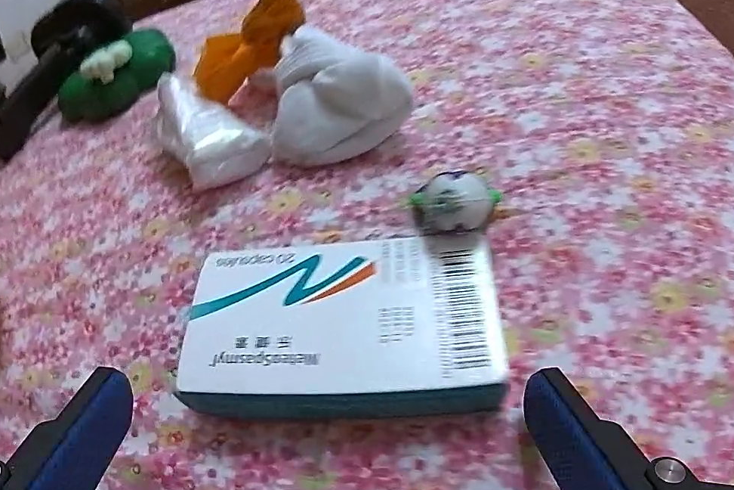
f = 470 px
(1) Moving the center of a region of interest from the orange wrapper at (251, 35) over to the green plush at (122, 78), is the horizontal move to the left or right?
Solution: left
(2) With a depth crop keeping only points farther than some threshold, which of the small green-white toy at (456, 203) or the green plush at (122, 78) could be kept while the other is removed?
Solution: the green plush
(3) If someone pokes the right side of the green plush at (122, 78) from the camera's perspective, does it slide closer or farther with respect to the small green-white toy at (456, 203)?
Solution: farther
(4) Which direction should a lid resting on the small green-white toy at (456, 203) be shifted in the image to cover the orange wrapper at (251, 35) instead, right or left?
Solution: left
(5) If you convert top-origin pixel y to y-up coordinates using y' = height - y, which has the larger y', the orange wrapper at (251, 35) or the small green-white toy at (456, 203)?
Solution: the orange wrapper
(6) Moving the small green-white toy at (456, 203) and the orange wrapper at (251, 35) only sideways so that one eclipses the other as seen from the camera, which gets eclipsed, the orange wrapper at (251, 35) or the small green-white toy at (456, 203)?
Solution: the orange wrapper
